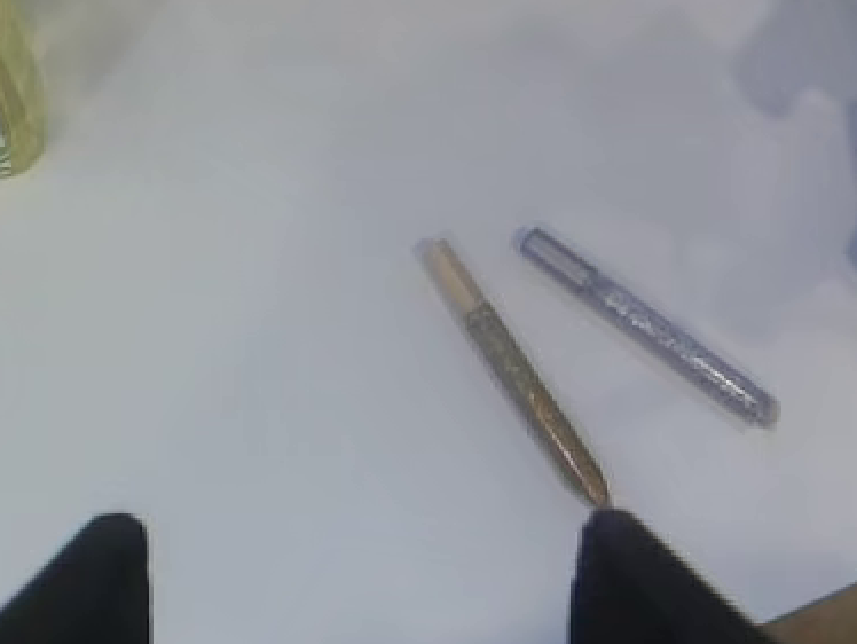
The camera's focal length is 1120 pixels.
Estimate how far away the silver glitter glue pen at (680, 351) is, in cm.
46.4
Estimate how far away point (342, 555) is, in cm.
44.3
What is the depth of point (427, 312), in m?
0.47
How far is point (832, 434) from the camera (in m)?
0.48
